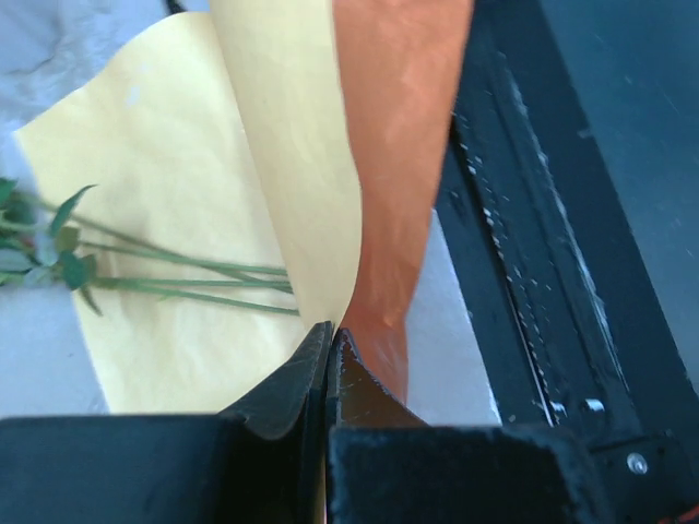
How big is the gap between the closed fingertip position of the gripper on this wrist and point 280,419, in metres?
0.075

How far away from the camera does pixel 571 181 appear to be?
0.367 m

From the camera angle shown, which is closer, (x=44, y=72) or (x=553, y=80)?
(x=553, y=80)

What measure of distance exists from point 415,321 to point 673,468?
223 millimetres

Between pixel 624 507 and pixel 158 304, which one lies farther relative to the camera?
pixel 158 304

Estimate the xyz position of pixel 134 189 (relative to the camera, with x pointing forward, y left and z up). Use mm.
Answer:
(413, 217, 74)

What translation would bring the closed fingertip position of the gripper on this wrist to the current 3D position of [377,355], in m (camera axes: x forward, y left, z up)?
(0.205, -0.025, -0.050)

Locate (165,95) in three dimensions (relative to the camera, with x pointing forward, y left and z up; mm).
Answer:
(429, 194, 173)

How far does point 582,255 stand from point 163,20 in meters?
0.468

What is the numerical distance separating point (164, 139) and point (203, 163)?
0.168 ft

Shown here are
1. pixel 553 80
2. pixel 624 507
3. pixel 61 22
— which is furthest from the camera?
pixel 61 22

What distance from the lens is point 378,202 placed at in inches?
14.58

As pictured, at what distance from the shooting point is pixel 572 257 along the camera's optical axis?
1.174ft

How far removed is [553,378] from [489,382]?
0.051 metres

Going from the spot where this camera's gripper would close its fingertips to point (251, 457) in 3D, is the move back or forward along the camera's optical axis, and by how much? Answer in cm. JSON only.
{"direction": "back", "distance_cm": 10.6}

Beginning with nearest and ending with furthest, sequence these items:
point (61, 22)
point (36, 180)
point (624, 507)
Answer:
point (624, 507) < point (36, 180) < point (61, 22)

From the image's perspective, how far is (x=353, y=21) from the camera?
0.385 metres

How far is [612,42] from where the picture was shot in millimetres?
386

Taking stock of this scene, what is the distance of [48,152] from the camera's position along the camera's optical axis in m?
0.431

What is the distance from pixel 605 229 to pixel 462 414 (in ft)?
0.646

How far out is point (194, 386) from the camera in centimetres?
37.5

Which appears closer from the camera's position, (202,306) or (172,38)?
(202,306)

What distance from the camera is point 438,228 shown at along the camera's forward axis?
0.379 m

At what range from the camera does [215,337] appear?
380 millimetres

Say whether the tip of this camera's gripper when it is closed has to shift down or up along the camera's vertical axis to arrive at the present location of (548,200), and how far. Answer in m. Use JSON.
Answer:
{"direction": "up", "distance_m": 0.081}

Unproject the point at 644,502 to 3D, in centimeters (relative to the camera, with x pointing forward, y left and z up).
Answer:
(32.0, -21.9, -18.0)

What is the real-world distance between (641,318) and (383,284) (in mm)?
212
